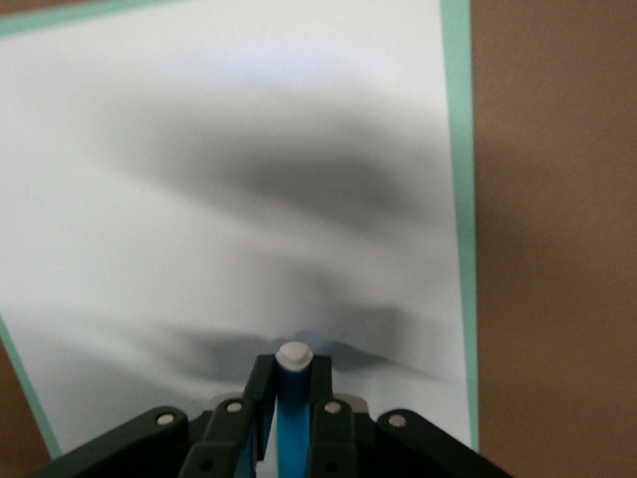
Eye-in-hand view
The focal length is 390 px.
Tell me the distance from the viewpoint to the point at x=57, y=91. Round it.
15 cm
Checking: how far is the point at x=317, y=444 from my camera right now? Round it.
10 cm
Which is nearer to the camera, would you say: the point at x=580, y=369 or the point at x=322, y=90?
The point at x=322, y=90
